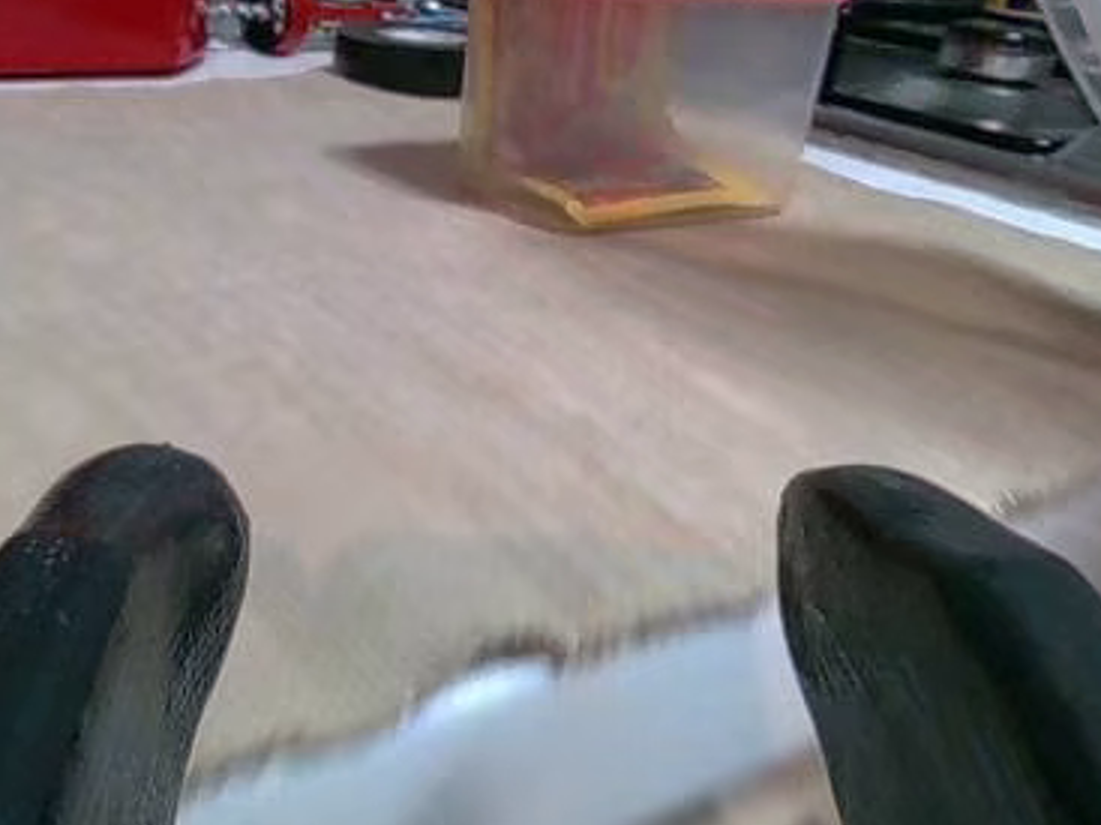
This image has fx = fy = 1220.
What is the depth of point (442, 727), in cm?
13.0
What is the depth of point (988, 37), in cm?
54.5
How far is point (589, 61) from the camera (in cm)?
29.6
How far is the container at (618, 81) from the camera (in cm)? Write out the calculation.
Physical size ~ 9.4 cm
Endpoints: (465, 73), (815, 92)
Size in the image = sqrt((815 - 465)**2 + (92 - 73)**2) = 351 px
Distance = focal length * physical size / size in the image = 1220 * 9.4 / 351 = 32.7 cm
